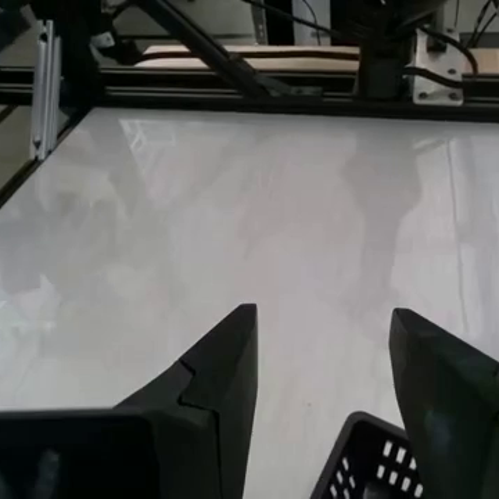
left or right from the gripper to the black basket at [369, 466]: Right.
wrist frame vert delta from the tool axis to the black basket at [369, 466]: Down by 135 mm.
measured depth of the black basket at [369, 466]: 239 mm.
